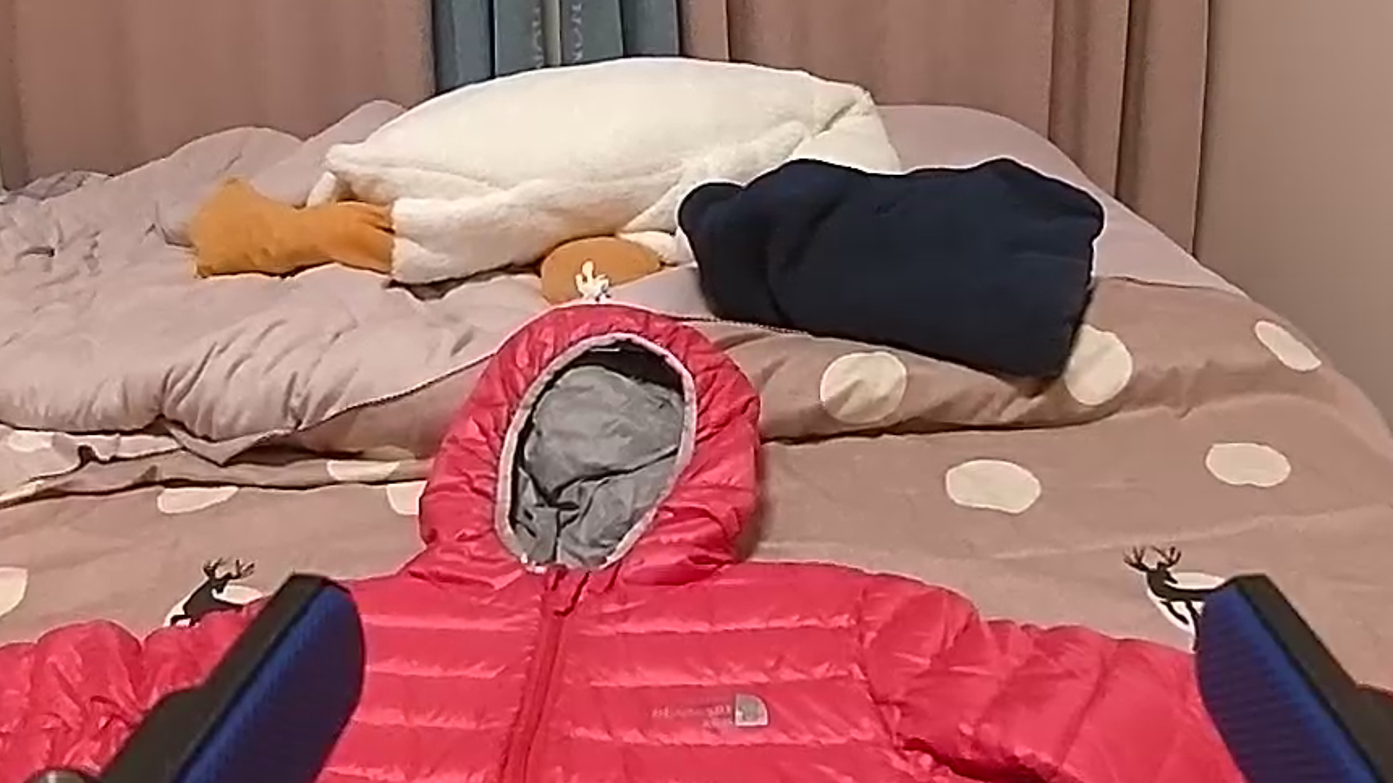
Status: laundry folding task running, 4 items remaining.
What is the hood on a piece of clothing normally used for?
Covering the head and keeping it warm
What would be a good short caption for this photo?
Hooded jacket laid out on a bed
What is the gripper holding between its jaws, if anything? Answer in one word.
Nothing
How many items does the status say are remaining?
There are 4 items remaining.
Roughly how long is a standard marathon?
About 42 kilometres
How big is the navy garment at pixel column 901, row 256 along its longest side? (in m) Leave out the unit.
0.319
